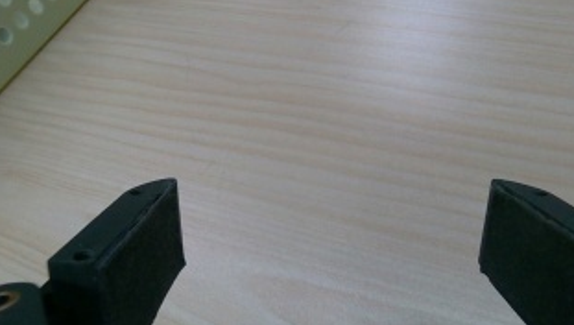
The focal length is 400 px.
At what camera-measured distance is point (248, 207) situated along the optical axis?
0.577 ft

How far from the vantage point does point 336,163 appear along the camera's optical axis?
0.183 m

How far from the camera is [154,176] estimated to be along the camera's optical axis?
0.194 metres

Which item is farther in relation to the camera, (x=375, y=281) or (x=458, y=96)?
(x=458, y=96)

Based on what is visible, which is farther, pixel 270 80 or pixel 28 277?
pixel 270 80

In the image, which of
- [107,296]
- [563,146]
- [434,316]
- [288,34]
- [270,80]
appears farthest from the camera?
[288,34]

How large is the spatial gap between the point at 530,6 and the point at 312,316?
0.686 ft

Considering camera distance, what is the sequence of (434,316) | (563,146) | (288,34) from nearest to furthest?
1. (434,316)
2. (563,146)
3. (288,34)

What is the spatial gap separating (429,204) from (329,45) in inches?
4.41

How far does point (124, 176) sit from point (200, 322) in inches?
3.32

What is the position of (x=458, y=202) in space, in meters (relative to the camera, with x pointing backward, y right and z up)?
(-0.163, 0.071, -0.016)

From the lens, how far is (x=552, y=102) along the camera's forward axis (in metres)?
0.185

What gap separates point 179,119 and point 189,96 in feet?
0.053

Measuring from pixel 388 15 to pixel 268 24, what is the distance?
0.072 m

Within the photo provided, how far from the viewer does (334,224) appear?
16.5 centimetres

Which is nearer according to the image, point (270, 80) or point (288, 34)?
point (270, 80)

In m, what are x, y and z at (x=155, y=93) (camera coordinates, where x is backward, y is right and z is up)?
(-0.228, -0.074, 0.039)

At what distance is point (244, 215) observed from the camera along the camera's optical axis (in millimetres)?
174

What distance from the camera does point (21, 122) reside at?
231mm

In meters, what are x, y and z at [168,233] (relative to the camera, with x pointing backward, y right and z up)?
(-0.092, -0.027, -0.016)

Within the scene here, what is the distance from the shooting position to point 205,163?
19.4 centimetres

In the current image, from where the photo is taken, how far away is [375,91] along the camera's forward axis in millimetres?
205

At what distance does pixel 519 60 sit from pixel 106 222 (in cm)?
20.9
